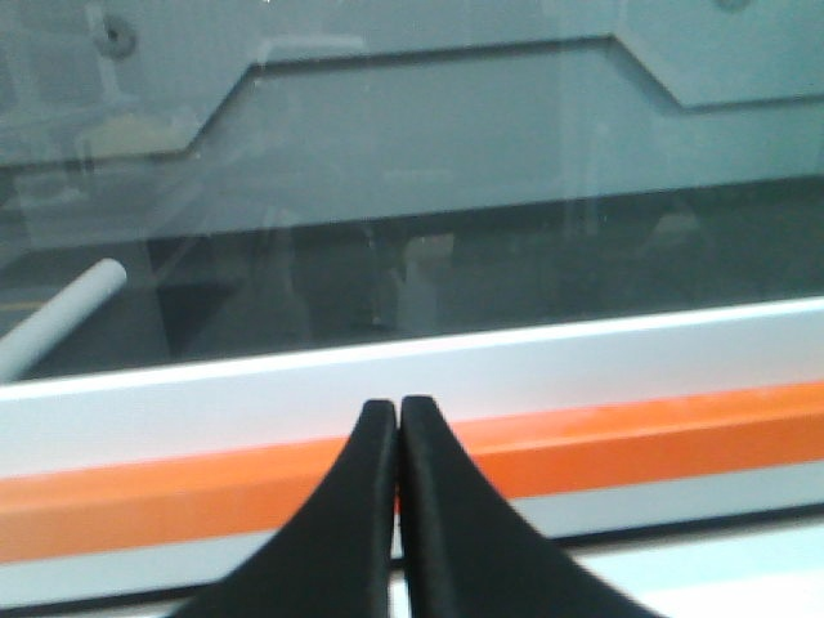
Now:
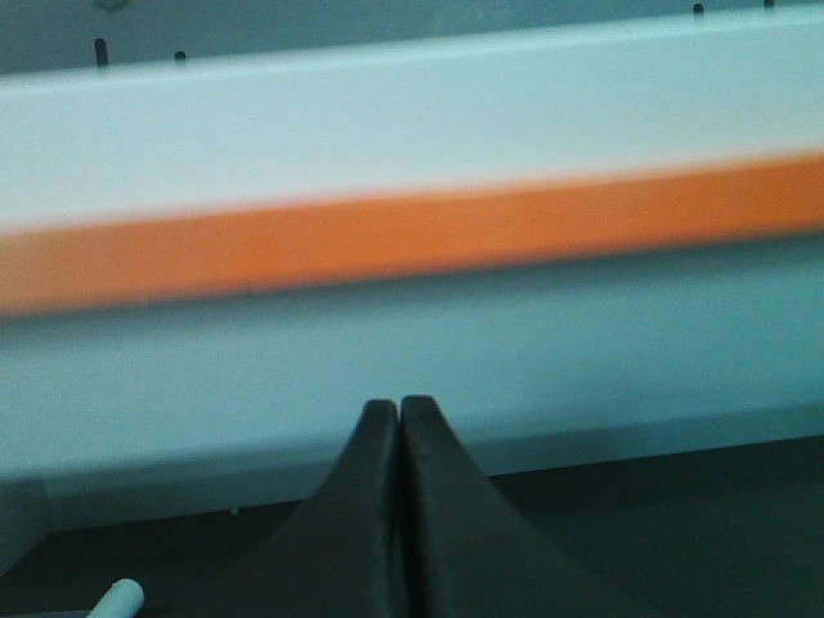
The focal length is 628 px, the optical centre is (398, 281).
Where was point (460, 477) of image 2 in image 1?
on the gripper
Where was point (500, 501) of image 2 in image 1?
on the gripper
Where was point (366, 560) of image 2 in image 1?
on the gripper
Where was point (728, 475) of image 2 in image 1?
[661, 204]
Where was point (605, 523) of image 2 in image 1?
[545, 234]
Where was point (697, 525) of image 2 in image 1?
[625, 233]
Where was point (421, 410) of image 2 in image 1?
on the gripper
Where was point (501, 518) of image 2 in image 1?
on the gripper
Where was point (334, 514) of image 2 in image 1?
on the gripper
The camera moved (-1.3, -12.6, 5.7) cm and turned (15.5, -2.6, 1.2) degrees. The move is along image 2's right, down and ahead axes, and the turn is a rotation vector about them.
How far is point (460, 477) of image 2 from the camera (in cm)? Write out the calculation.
Same point in image 1: it moves with the camera, so can't triangulate
Estimated depth ≈ 8.8 cm
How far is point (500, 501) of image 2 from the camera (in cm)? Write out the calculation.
Same point in image 1: it moves with the camera, so can't triangulate
Estimated depth ≈ 7.9 cm
